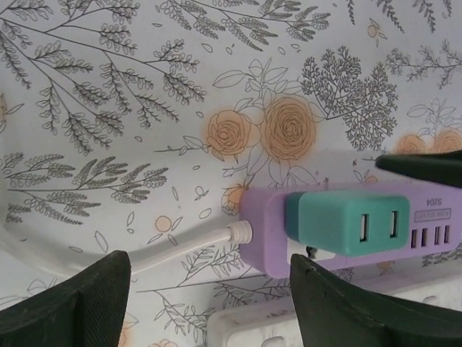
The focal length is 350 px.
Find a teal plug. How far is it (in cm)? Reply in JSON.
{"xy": [350, 223], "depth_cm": 14.9}
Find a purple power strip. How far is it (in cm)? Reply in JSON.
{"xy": [436, 205], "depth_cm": 23.2}
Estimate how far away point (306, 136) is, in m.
0.23
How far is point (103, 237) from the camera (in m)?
0.19
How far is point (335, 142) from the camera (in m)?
0.23
